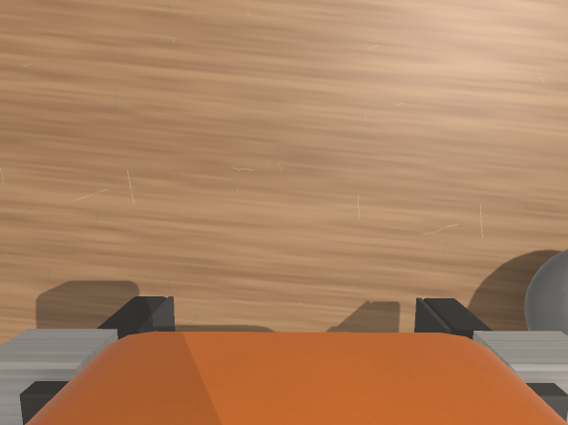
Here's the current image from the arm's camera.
To be in line with the spot at (x=65, y=321), the fingertips should slide ten centimetres left.
The up/down offset of the spot at (x=132, y=138) from the tool axis, in the gripper frame, is seven centimetres up.
The lateral shift required before the jaws line up with the spot at (x=132, y=138) is seven centimetres left.
Measured at the fingertips, my distance to the spot at (x=405, y=273) is six centimetres.
